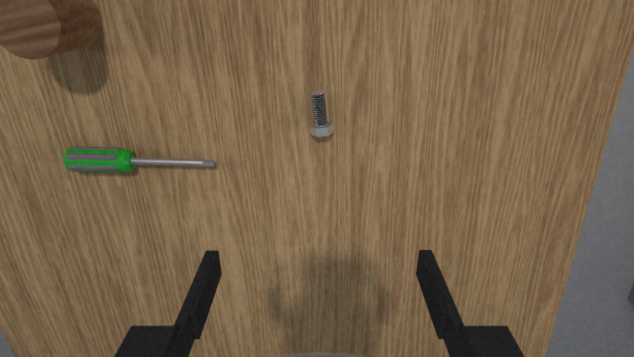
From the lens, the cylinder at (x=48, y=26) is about 26 centimeters away.
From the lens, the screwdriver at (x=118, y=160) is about 35 centimeters away.
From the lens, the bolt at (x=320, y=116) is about 35 centimeters away.
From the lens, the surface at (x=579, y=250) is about 127 centimeters away.
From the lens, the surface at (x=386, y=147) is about 38 centimeters away.
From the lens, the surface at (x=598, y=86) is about 37 centimeters away.
